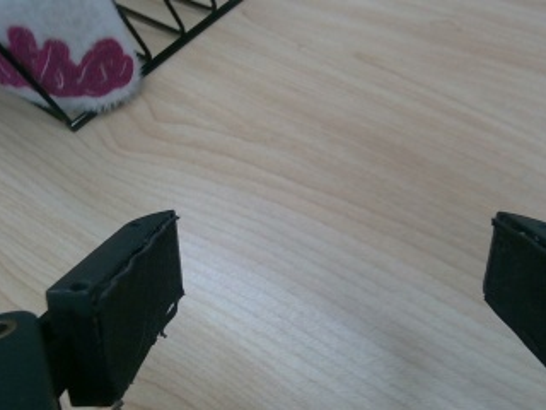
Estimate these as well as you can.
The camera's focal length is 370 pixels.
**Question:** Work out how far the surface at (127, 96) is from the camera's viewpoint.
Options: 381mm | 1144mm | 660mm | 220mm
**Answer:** 220mm

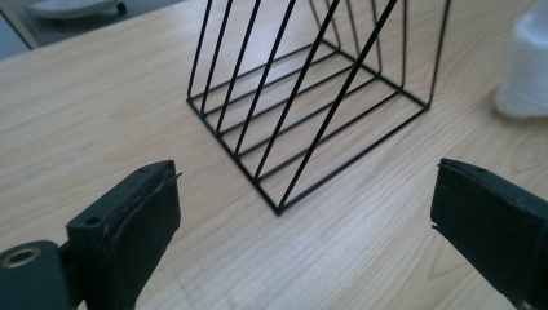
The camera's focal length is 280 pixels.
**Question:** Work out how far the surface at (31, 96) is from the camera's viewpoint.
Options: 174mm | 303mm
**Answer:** 303mm

